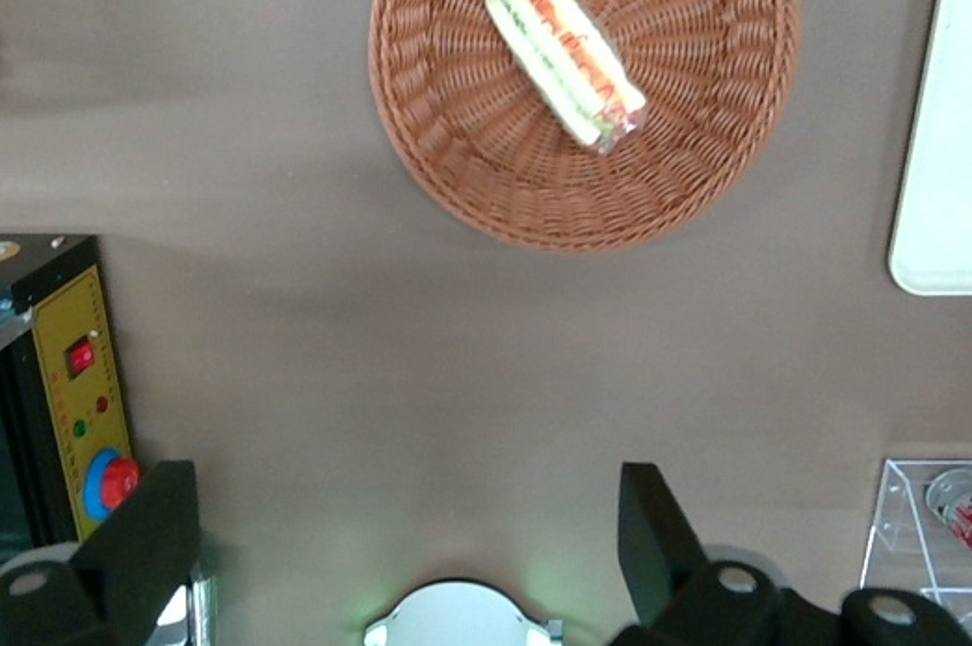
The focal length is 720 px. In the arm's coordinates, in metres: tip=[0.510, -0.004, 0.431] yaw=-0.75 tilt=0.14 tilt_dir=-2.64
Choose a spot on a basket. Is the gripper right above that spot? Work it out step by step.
Basket: pixel (446, 132)
Where the gripper would land: (471, 151)
Error right in the image ≈ -0.019 m
Error up in the image ≈ 0.016 m
Image right, in the arm's axes = (cos(yaw), sin(yaw)) = (cos(-0.75), sin(-0.75)) = (0.732, -0.682)
Image up, in the arm's axes = (-sin(yaw), cos(yaw)) = (0.682, 0.732)
Move = error right × image right + error up × image up = -0.019 × (0.732, -0.682) + 0.016 × (0.682, 0.732) = (-0.003, 0.025) m
New position = tip + move = (0.510, -0.004) + (-0.003, 0.025) = (0.507, 0.021) m
Distance to move = √((-0.003)² + 0.025²) = 0.025 m
Lined up (within 0.02 m)? 0.025 ≥ 0.02, so no
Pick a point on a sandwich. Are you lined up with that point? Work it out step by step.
Sandwich: pixel (565, 54)
Where the gripper would land: (471, 151)
Error right in the image ≈ 0.063 m
Error up in the image ≈ 0.076 m
Image right, in the arm's axes = (cos(yaw), sin(yaw)) = (cos(-0.75), sin(-0.75)) = (0.732, -0.682)
Image up, in the arm's axes = (-sin(yaw), cos(yaw)) = (0.682, 0.732)
Move = error right × image right + error up × image up = 0.063 × (0.732, -0.682) + 0.076 × (0.682, 0.732) = (0.098, 0.013) m
New position = tip + move = (0.510, -0.004) + (0.098, 0.013) = (0.608, 0.009) m
Distance to move = √(0.098² + 0.013²) = 0.099 m
Lined up (within 0.02 m)? 0.099 ≥ 0.02, so no
